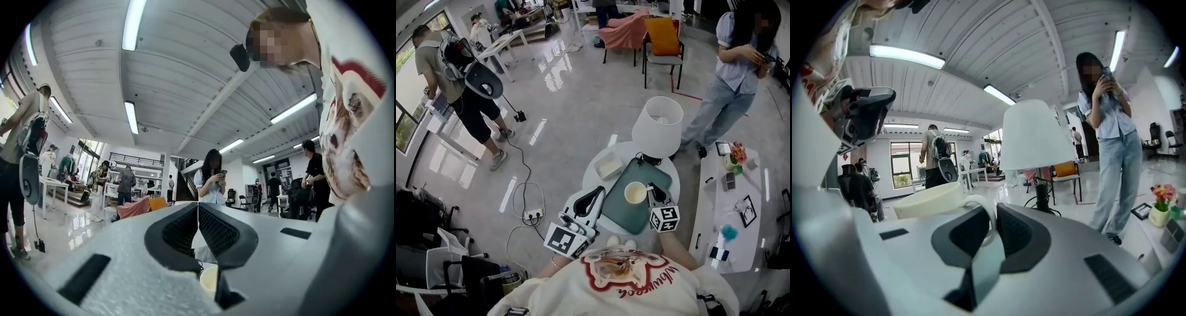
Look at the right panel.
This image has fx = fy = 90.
Query: I need to know which of point (947, 89) and point (930, 151) is farther from the camera.
Result: Out of point (947, 89) and point (930, 151), the one further from the camera is point (947, 89).
Query: Depth of point (990, 198) from the viewer, in meters? A rough figure will do.
Result: By my estimate, point (990, 198) is 2.5 m from the camera.
Query: Less than 3 m from the camera: is that where point (1068, 171) is? (yes/no)
Result: yes
Query: Compute the depth of point (915, 172) in camera coordinates. Use meters. A rough figure will do.
Result: The photo places point (915, 172) at a depth of 3.9 m.
Query: which one closer to camera, point (1043, 205) or point (952, 139)?
Result: Looking at point (1043, 205) and point (952, 139), what sits nearer the lens is point (1043, 205).
Query: What's the length of the vector from point (1043, 205) to point (915, 172), in meters? A rough figure will do.
Result: Taking depth into account, point (1043, 205) and point (915, 172) are 5.5 m apart.
